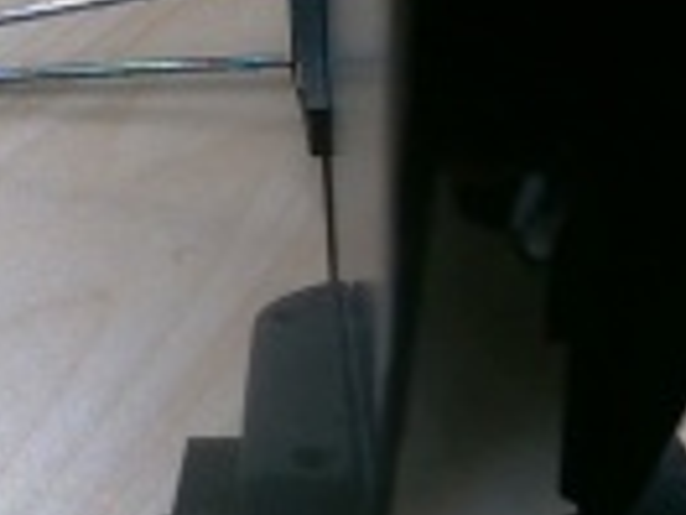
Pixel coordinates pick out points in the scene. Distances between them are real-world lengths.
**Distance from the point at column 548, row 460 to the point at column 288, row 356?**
0.036 m

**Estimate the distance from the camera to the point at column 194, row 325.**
0.172 m

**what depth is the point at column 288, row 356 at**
0.095 m

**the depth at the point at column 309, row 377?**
0.092 m

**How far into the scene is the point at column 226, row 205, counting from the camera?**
0.182 m

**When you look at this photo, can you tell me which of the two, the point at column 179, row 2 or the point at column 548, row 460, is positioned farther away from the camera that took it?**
the point at column 179, row 2

